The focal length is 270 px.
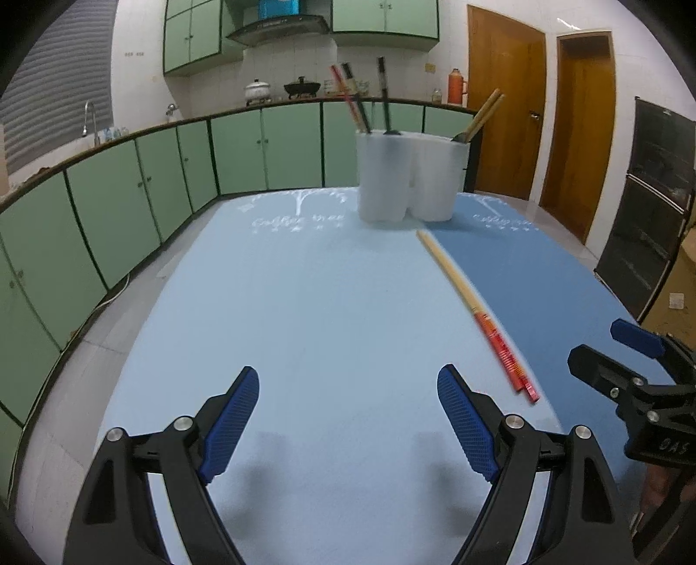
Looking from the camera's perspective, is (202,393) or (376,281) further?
(376,281)

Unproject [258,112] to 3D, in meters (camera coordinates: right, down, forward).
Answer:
(-0.679, -1.383, 1.586)

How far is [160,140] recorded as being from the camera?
1137 mm

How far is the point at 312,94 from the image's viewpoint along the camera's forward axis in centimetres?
171.3

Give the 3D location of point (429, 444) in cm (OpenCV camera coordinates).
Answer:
(4.7, 8.6, 13.1)

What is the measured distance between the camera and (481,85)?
1.65m

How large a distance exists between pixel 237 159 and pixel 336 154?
81.1 centimetres

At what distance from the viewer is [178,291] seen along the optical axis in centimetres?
23.9

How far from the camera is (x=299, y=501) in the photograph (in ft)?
0.34

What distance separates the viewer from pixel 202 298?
0.753 ft

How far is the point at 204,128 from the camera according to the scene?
159.1 centimetres

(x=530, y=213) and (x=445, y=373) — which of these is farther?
(x=530, y=213)

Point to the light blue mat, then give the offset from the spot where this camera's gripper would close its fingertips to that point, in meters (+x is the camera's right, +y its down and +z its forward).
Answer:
[305, 304], offset (-0.036, -0.027, 0.094)

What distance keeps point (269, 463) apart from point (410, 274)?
20.8 centimetres

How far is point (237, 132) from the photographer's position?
5.521 feet

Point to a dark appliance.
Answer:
(653, 209)

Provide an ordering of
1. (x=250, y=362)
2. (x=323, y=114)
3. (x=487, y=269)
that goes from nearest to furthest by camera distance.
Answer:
(x=250, y=362) < (x=487, y=269) < (x=323, y=114)

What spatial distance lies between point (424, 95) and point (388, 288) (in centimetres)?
246.1

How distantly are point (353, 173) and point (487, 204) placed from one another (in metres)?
1.64

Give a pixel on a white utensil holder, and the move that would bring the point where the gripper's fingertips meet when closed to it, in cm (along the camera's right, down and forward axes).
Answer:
(409, 176), offset (8.2, -19.5, 19.7)
